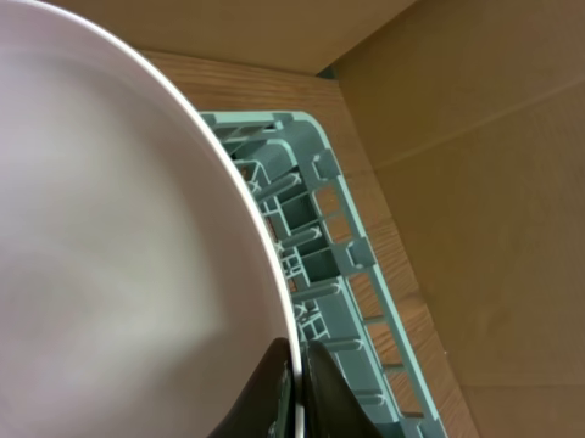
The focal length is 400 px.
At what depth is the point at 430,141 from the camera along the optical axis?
54.8 cm

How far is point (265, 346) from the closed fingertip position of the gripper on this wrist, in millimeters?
16

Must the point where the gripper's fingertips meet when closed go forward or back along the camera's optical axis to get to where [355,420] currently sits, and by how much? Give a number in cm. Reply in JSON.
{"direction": "back", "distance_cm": 3.6}

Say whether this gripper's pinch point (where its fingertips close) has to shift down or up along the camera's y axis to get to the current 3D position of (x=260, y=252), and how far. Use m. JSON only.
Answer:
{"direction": "up", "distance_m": 0.026}

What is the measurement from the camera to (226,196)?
0.358 feet

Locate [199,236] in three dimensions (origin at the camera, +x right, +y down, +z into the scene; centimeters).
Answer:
(-2.8, 0.5, 11.8)

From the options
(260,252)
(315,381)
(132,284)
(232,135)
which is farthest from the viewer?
(232,135)

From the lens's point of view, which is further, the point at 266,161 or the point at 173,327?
the point at 266,161

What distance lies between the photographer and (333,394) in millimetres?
66

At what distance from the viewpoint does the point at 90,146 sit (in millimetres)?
121

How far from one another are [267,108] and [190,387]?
42.4 centimetres

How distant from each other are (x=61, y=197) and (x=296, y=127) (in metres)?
0.300

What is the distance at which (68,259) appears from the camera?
0.420 feet

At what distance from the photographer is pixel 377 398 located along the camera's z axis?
0.370m

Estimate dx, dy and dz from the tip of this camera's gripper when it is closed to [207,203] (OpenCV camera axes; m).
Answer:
(-0.025, -0.039, 0.019)

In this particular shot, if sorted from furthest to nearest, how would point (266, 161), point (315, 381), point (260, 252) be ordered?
point (266, 161)
point (260, 252)
point (315, 381)

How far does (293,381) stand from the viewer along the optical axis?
0.260ft

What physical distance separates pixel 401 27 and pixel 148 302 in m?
0.546

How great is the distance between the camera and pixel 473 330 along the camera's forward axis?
56.3 cm

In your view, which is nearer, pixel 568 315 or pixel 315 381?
pixel 315 381

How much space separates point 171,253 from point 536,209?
501mm

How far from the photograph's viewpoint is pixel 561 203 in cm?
47.0

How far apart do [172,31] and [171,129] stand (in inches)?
13.24

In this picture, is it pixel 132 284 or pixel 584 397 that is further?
pixel 584 397

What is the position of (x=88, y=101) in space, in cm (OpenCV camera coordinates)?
(-6.1, -3.5, 11.7)

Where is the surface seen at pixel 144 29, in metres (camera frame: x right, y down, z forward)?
(-0.142, -0.181, 0.376)

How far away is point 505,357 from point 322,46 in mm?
495
